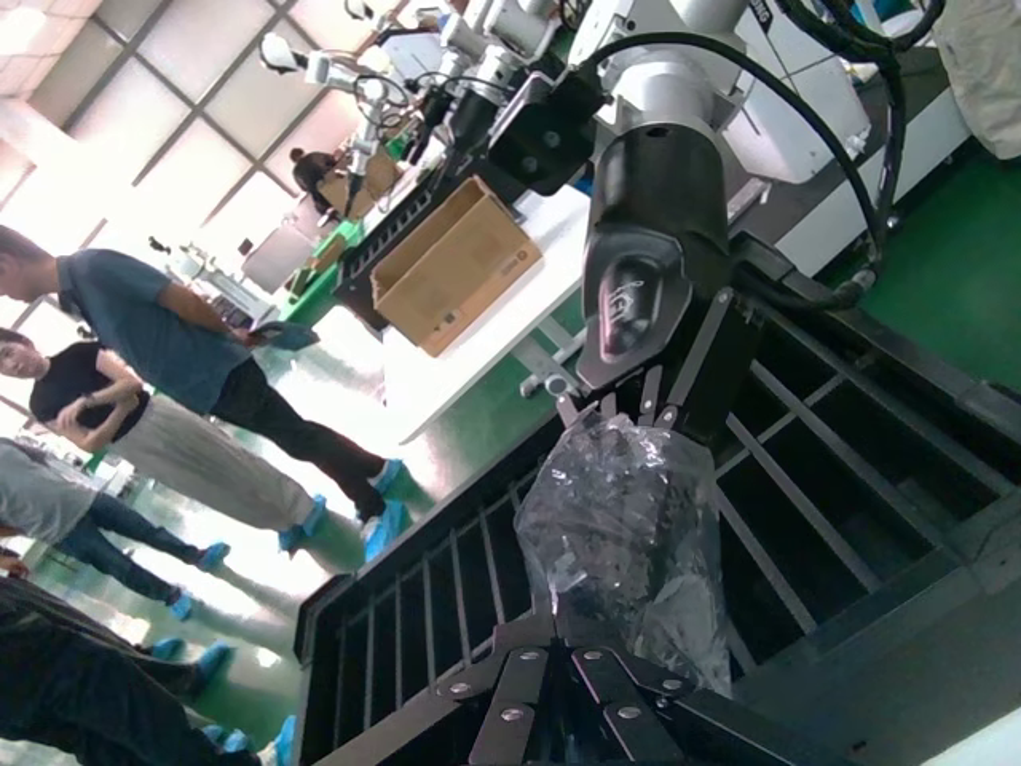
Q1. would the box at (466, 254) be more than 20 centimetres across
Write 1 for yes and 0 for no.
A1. 1

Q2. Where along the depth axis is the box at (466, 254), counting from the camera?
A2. about 116.6 centimetres

